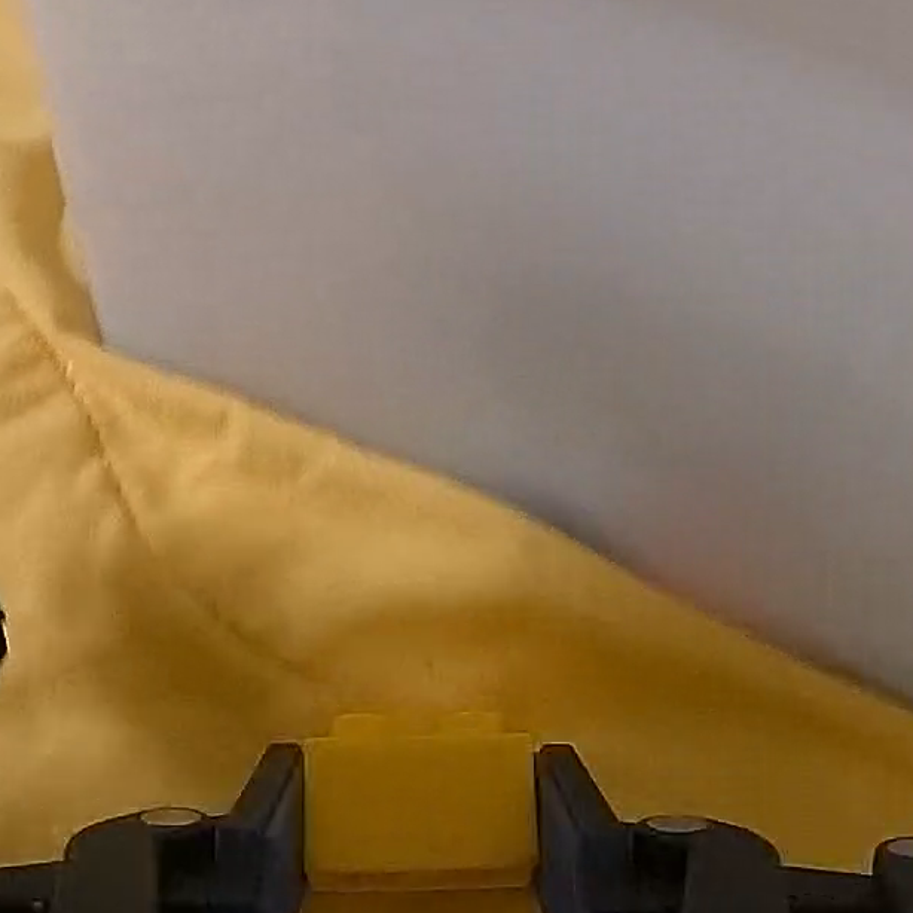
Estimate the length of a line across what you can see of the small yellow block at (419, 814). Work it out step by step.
Actual size ≈ 1.9 cm
Edge pixels: (418, 722), (420, 890)
Size in the image = √((420 - 418)² + (890 - 722)²) = 168 px
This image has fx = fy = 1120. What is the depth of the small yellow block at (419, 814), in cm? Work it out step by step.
Depth = focal length · actual size / size in the image = 1120 · 1.9 / 168 = 12.7 cm
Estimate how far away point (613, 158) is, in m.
0.12
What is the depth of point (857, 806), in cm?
15.7
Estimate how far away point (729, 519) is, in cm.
16.0
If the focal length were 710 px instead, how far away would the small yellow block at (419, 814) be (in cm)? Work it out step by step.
Depth = focal length · actual size / size in the image = 710 · 1.9 / 168 = 8.0 cm
